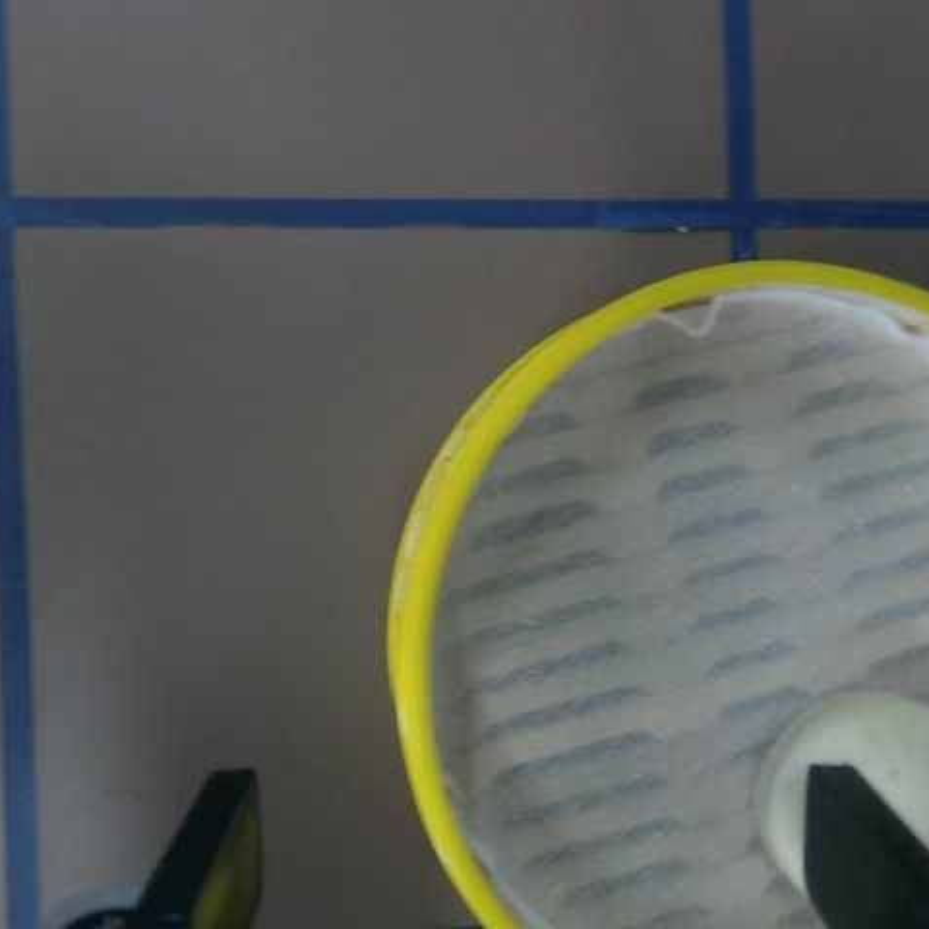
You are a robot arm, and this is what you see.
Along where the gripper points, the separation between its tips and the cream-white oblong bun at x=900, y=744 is 11 centimeters.
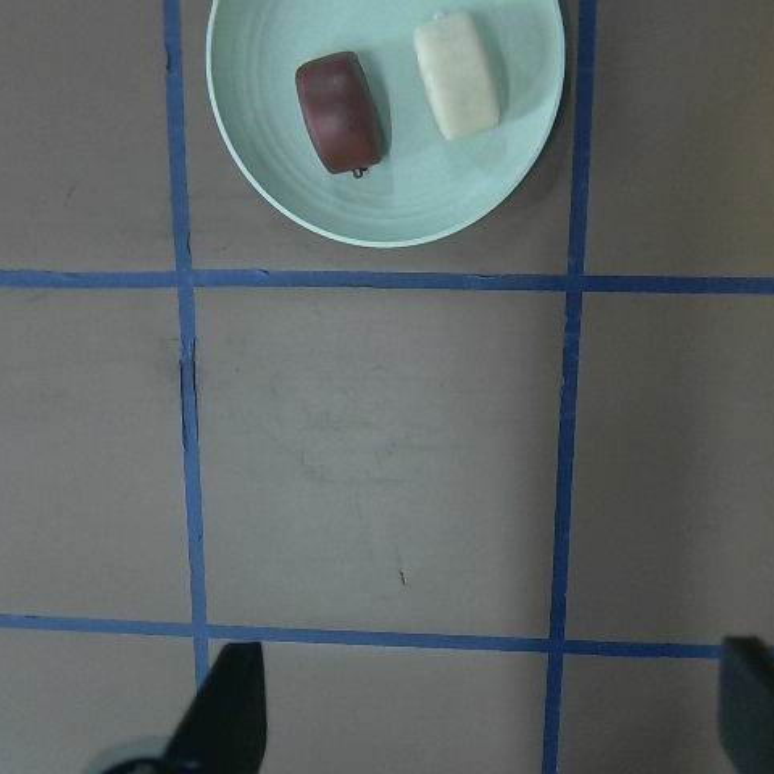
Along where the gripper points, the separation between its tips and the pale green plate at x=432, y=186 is 30 centimeters.
